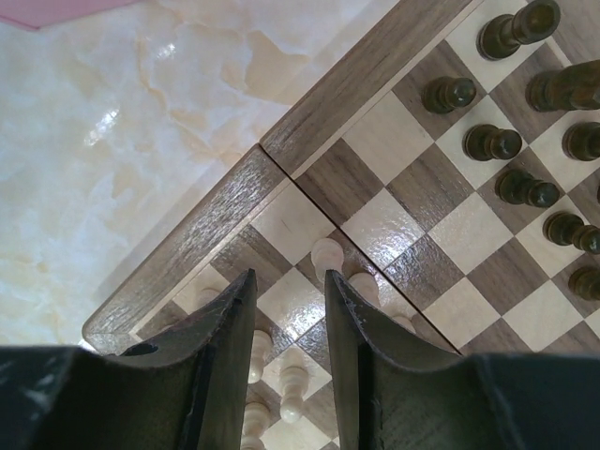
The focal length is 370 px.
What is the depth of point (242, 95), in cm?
18.6
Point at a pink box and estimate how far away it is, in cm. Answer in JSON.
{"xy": [30, 14], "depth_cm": 16.1}
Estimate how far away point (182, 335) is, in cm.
8.2
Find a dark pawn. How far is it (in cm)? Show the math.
Position in the image: (517, 187)
Edges: (496, 184), (559, 192)
Apparent size = sqrt((559 - 496)^2 + (192 - 184)^2) = 64 px
True size ≈ 2.7 cm
Depth = focal length * true size / apparent size = 370 * 2.7 / 64 = 15.6 cm
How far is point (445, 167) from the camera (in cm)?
16.8
